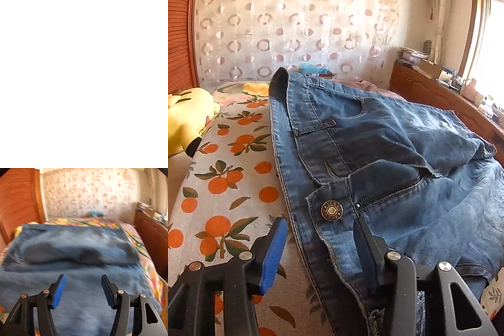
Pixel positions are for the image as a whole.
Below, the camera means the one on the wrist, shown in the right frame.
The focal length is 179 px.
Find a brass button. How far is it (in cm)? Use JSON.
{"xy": [332, 210], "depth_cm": 15.2}
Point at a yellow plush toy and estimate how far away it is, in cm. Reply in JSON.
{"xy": [180, 121], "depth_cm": 40.0}
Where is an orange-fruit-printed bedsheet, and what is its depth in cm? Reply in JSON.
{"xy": [224, 187], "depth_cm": 16.8}
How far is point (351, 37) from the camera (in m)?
1.429
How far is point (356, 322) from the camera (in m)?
0.096
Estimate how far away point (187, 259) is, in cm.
11.0
